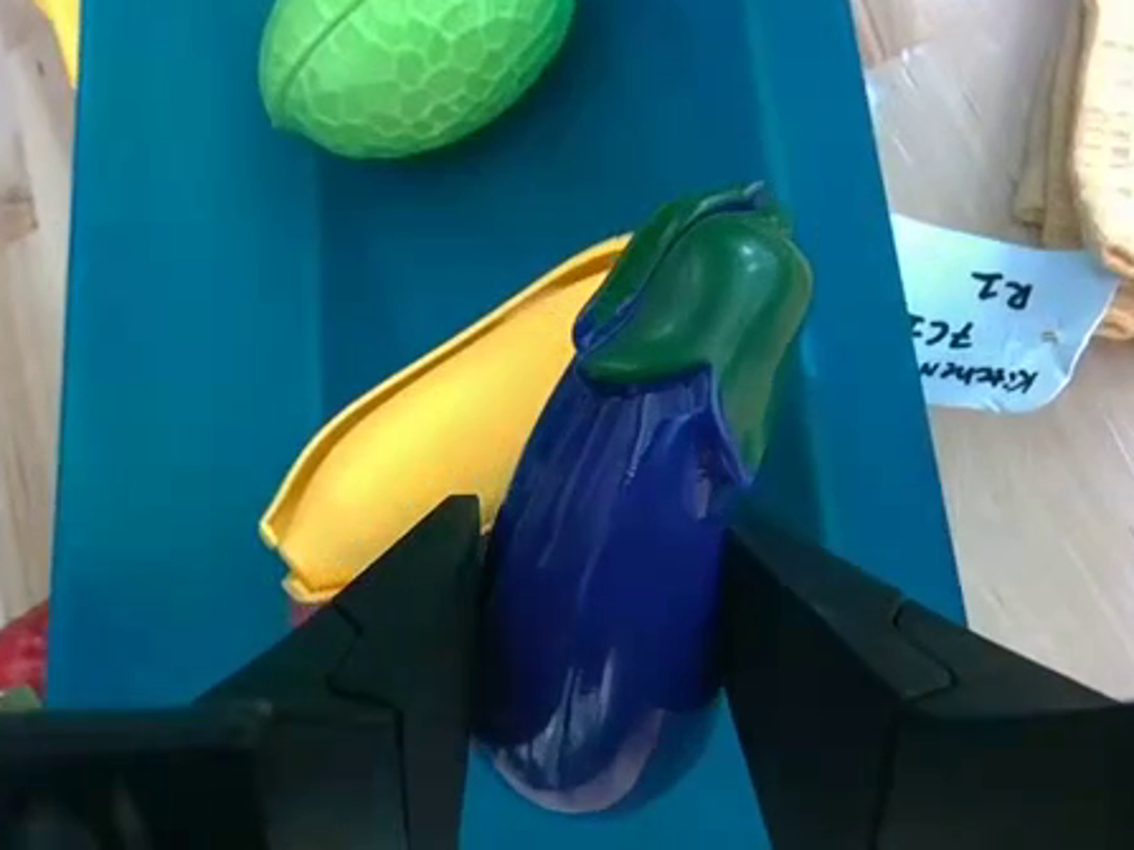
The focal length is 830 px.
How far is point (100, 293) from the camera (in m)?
0.137
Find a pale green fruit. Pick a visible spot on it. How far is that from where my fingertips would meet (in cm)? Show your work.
Where the fingertips would meet: pixel (612, 531), depth ≈ 10.9 cm
Pale green fruit: pixel (419, 21), depth ≈ 14.7 cm
Forward = object depth − fingertip depth = 14.7 − 10.9 = 3.8 cm
Right of the fingertips ≈ -3.1 cm
Down from the fingertips ≈ -8.4 cm
Distance = √(forward² + right² + down²) = √(3.8² + (-3.1)² + (-8.4)²) = 9.7 cm
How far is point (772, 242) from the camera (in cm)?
8.9
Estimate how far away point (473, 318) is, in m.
0.185
